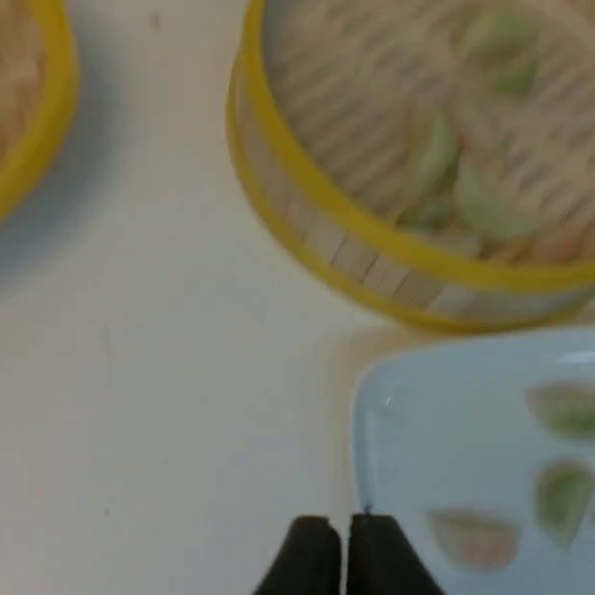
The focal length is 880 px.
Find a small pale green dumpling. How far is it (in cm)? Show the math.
Pixel: (568, 482)
Edge pixels: (535, 490), (586, 510)
Span in pixels = √((586 - 535)² + (510 - 490)²) = 55 px
Real span ≈ 2.8 cm
Depth = focal length × real span / span in pixels = 880 × 2.8 / 55 = 44.8 cm
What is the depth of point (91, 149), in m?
0.451
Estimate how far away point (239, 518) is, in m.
0.399
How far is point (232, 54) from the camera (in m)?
0.499
